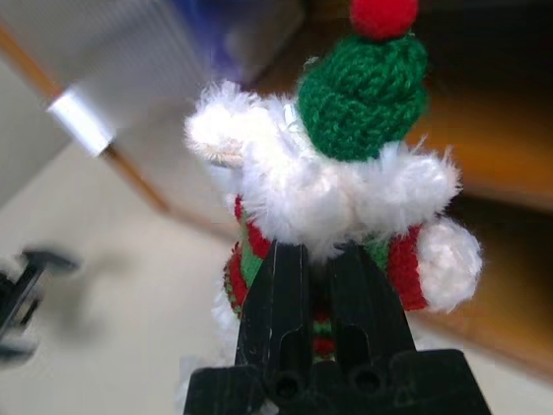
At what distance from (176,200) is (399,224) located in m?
0.345

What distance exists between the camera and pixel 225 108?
11.1 centimetres

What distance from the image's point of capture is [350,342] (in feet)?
0.248

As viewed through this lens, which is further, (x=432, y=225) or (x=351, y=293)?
(x=432, y=225)

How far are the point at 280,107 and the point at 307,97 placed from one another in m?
0.012

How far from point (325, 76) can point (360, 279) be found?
0.156ft

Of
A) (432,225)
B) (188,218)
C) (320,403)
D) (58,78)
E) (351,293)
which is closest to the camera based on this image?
(320,403)

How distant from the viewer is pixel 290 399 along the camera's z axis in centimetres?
6.1

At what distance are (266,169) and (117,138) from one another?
0.296 metres

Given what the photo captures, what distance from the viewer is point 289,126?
0.102 metres

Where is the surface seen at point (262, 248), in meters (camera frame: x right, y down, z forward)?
(-0.004, 0.011, 0.105)

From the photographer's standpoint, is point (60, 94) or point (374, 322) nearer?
point (374, 322)

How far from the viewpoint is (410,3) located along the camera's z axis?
8.0cm

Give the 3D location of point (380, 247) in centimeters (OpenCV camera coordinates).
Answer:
(2.8, 1.1, 10.2)

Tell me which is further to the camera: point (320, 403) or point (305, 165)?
point (305, 165)

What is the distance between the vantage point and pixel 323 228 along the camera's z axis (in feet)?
0.306

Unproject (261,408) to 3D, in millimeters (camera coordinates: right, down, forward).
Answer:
(-2, 31, 59)

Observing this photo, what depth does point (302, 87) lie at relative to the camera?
100 millimetres

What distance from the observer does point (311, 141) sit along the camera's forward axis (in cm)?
9.7

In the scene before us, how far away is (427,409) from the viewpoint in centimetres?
5.8

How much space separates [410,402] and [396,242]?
51 mm

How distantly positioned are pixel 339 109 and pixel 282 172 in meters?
0.020

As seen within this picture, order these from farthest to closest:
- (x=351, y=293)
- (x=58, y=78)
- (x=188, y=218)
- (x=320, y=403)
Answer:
(x=188, y=218) → (x=58, y=78) → (x=351, y=293) → (x=320, y=403)
